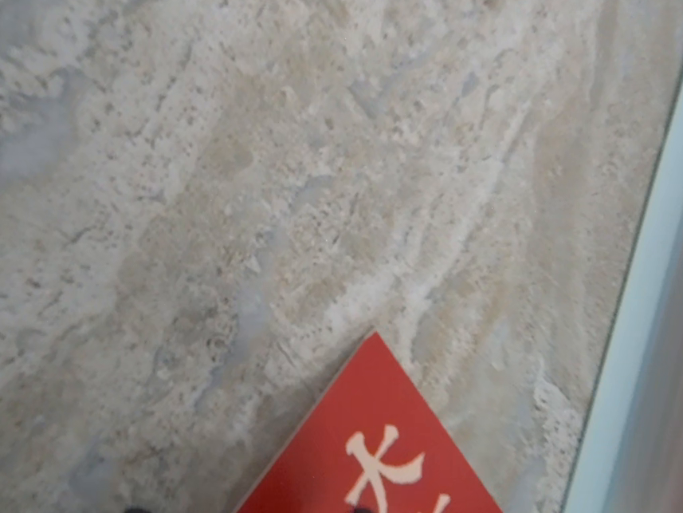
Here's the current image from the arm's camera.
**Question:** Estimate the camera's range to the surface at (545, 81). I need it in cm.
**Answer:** 13.9 cm

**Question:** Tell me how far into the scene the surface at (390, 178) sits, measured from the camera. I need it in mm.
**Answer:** 118 mm

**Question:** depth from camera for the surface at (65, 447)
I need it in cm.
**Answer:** 8.7 cm

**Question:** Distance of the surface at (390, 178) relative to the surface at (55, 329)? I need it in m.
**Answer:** 0.072 m

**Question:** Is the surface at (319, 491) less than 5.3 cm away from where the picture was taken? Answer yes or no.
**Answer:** no

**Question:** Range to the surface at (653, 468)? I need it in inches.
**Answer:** 6.5 in

